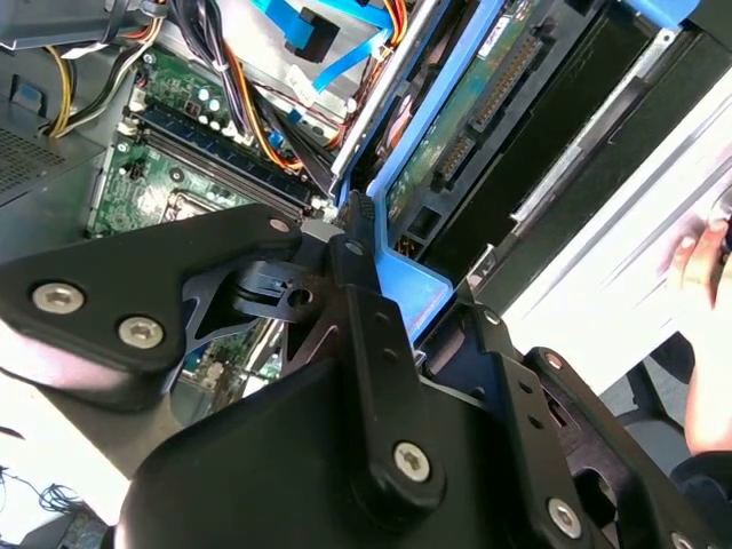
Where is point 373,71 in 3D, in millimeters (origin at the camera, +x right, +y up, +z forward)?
(5, 115, 261)

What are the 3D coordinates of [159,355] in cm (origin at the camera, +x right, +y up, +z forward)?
(-3.0, -1.2, 6.7)

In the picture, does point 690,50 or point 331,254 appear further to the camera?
point 690,50

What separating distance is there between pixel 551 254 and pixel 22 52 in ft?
1.255

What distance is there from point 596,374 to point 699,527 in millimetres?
427

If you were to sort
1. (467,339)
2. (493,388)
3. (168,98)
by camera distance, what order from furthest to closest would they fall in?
(168,98) > (467,339) > (493,388)

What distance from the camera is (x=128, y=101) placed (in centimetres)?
32.0

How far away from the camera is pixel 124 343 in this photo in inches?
2.57

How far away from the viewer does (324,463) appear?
6.6cm

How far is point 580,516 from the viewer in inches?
2.76

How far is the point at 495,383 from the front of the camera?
97 millimetres

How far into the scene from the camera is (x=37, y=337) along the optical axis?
61 millimetres

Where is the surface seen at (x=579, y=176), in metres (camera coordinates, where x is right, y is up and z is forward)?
(0.087, 0.038, 0.183)

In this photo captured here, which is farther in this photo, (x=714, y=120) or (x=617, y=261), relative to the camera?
(x=617, y=261)

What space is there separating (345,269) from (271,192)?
254 mm

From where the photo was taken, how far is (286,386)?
7.6 cm

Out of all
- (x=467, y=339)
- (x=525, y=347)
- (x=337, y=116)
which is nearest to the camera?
(x=467, y=339)

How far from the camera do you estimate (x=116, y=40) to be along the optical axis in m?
0.309

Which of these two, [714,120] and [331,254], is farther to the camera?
[714,120]

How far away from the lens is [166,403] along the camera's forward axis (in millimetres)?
72

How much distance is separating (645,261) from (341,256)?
15.02 inches

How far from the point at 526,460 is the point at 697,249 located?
384 millimetres

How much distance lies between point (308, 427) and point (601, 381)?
1.599 ft
